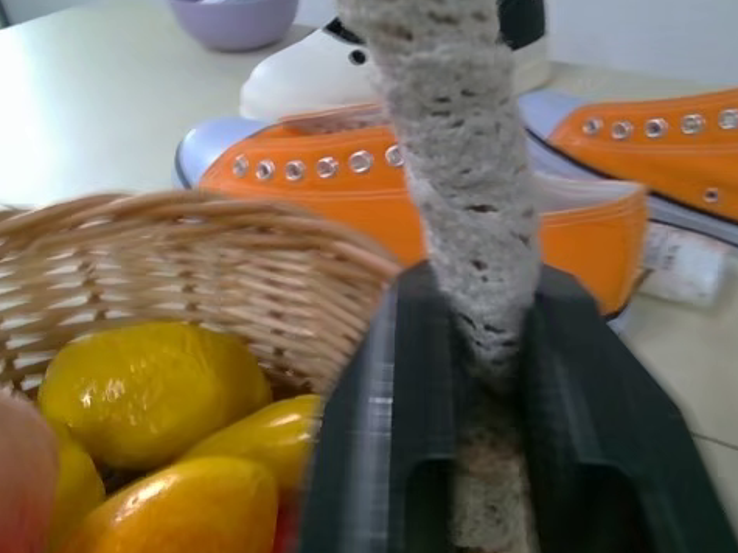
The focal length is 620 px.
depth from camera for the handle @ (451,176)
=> Maybe 6.5 cm.
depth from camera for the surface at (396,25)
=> Maybe 6.0 cm.
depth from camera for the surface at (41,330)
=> Maybe 22.4 cm.
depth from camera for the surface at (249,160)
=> Maybe 28.1 cm.
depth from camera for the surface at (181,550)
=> Maybe 14.4 cm.
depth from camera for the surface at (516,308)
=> Maybe 7.0 cm.
